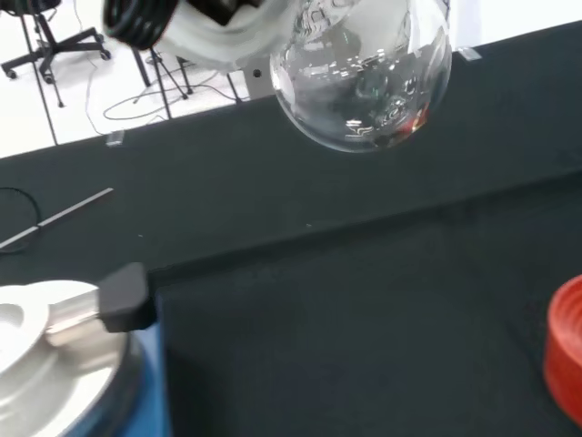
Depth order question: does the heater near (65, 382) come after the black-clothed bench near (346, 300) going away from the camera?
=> no
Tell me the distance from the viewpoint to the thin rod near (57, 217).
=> Depth: 63.4 centimeters.
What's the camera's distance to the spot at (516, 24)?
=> Around 148.8 centimeters.
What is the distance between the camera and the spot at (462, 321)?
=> That's 41.2 centimeters.
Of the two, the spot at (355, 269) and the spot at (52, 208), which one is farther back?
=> The spot at (52, 208) lies farther out.
